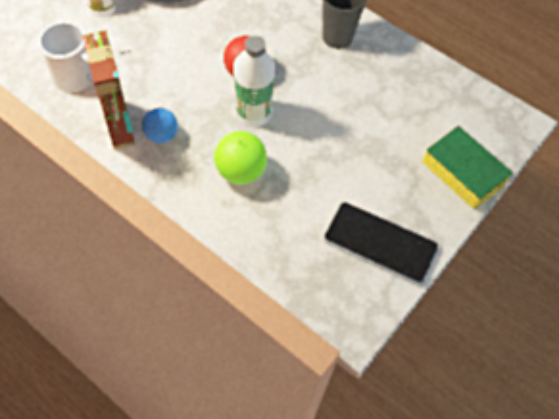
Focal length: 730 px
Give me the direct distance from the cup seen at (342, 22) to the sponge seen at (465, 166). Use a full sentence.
Measured in 3D, the distance from the cup seen at (342, 22) to the sponge seen at (465, 166) is 30.2 cm.
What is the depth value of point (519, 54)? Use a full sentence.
Point (519, 54) appears at a camera distance of 238.0 cm.
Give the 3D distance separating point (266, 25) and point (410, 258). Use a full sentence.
Going straight from point (266, 25) to point (410, 258) covers 48.7 cm.
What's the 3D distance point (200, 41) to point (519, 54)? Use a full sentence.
As the crow flies, point (200, 41) to point (519, 54) is 145.6 cm.
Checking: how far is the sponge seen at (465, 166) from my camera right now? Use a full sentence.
The sponge seen at (465, 166) lies at roughly 110.8 cm from the camera.
